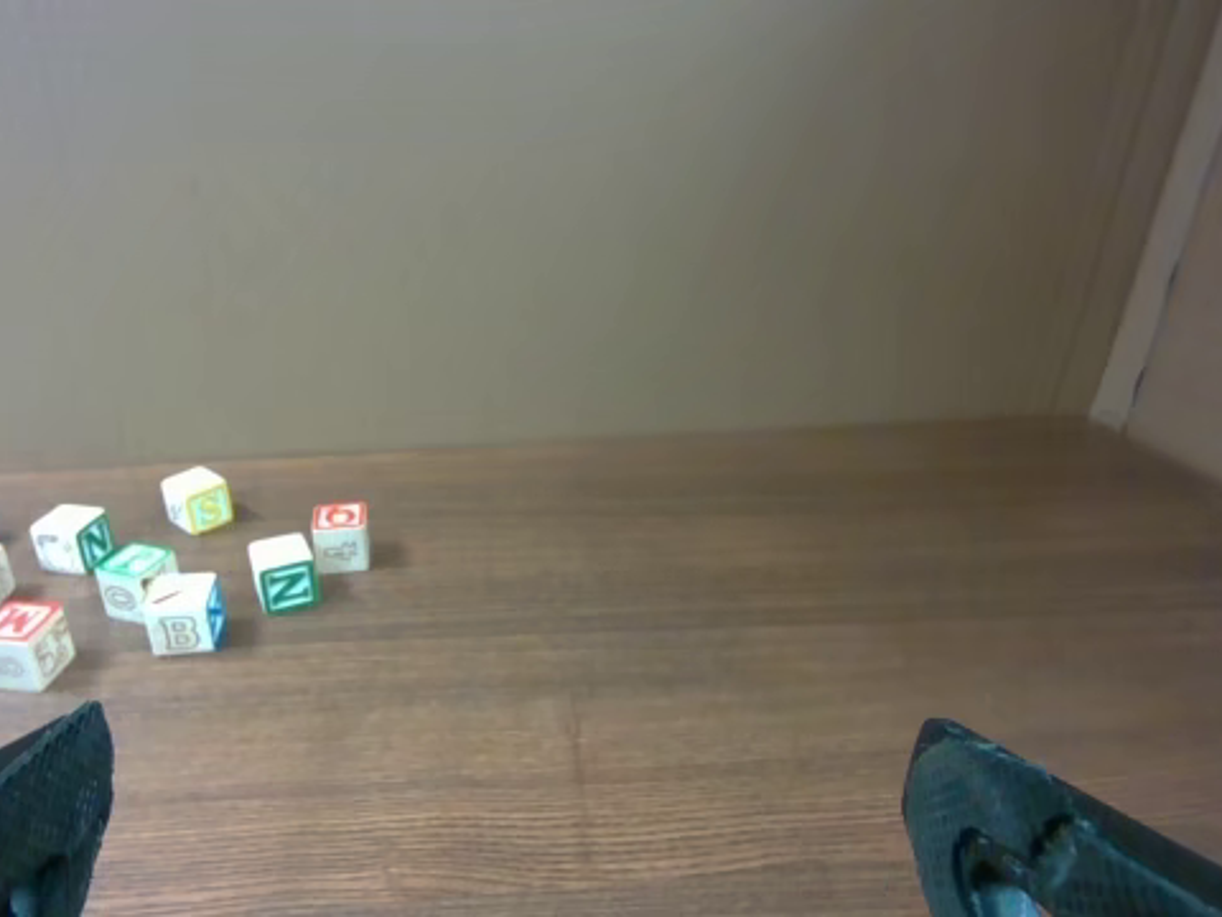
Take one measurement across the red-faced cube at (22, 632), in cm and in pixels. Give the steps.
Actual span: about 4.1 cm
Edges: (22, 602), (22, 689)
Span in the image = 689 - 602 = 87 px
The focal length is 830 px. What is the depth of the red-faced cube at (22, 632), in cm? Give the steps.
Distance = focal length * actual span / span in the image = 830 * 4.1 / 87 = 39.1 cm
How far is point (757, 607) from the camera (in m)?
0.44
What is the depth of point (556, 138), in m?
0.55
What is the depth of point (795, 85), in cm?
54.9
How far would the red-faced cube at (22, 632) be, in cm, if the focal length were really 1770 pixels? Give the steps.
Distance = focal length * actual span / span in the image = 1770 * 4.1 / 87 = 83.4 cm
